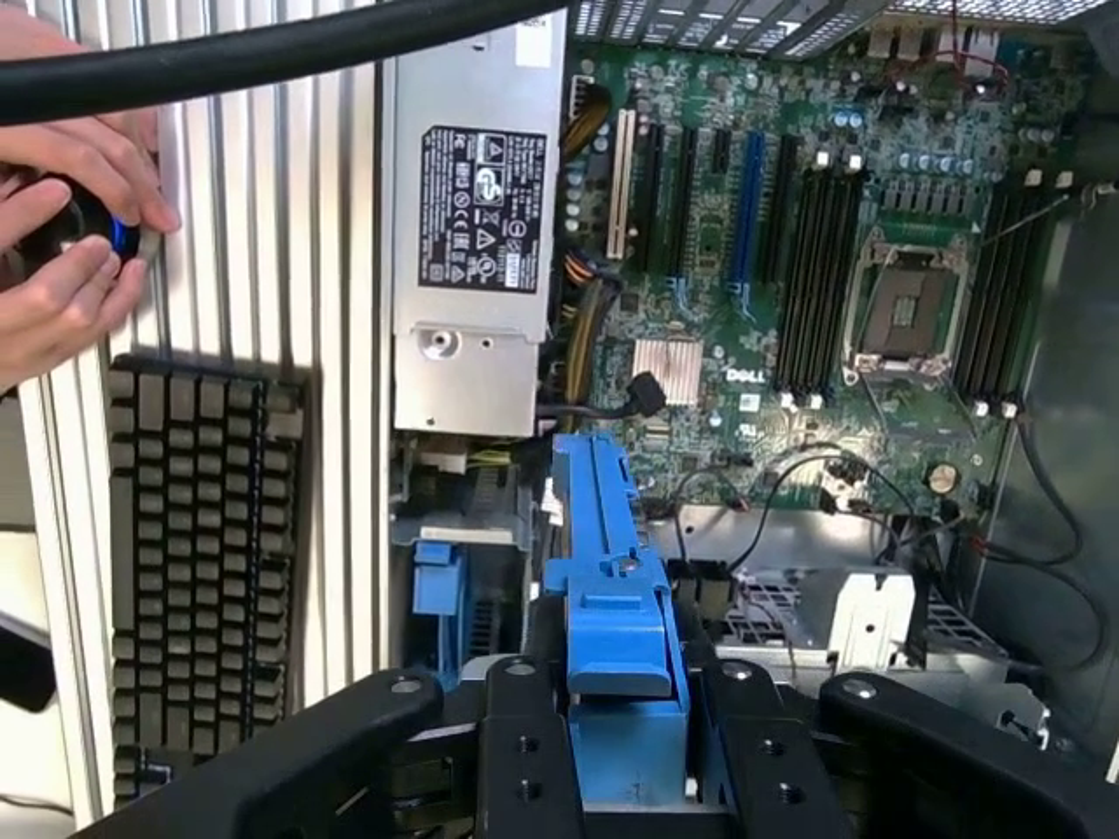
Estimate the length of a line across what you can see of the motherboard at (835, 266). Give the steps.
Actual size ≈ 30.7 cm
Edges: (581, 253), (1040, 277)
Size in pixels = sqrt((1040 - 581)^2 + (277 - 253)^2) = 460 px
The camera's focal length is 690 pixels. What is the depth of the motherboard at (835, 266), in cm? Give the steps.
Depth = focal length * actual size / size in pixels = 690 * 30.7 / 460 = 46.0 cm
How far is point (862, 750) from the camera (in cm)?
10.0
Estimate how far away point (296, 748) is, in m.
0.087
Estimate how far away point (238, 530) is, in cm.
45.7
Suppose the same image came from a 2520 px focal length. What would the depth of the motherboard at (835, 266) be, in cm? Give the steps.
Depth = focal length * actual size / size in pixels = 2520 * 30.7 / 460 = 168.2 cm
